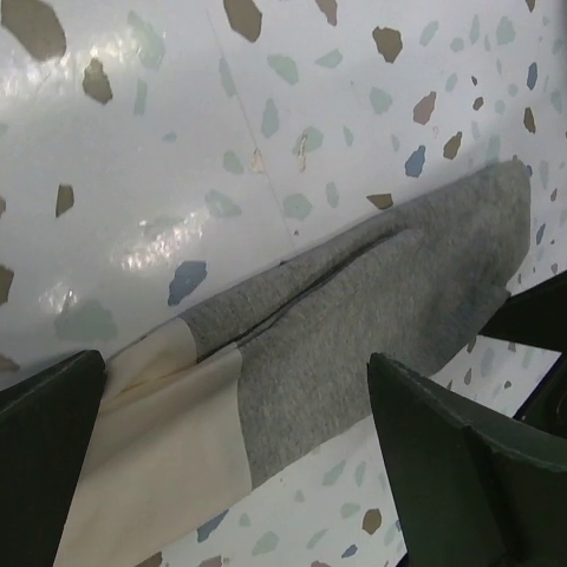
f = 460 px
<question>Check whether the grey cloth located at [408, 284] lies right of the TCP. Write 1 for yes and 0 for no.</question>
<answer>1</answer>
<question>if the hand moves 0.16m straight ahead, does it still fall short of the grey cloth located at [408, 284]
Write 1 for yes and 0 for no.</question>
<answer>0</answer>
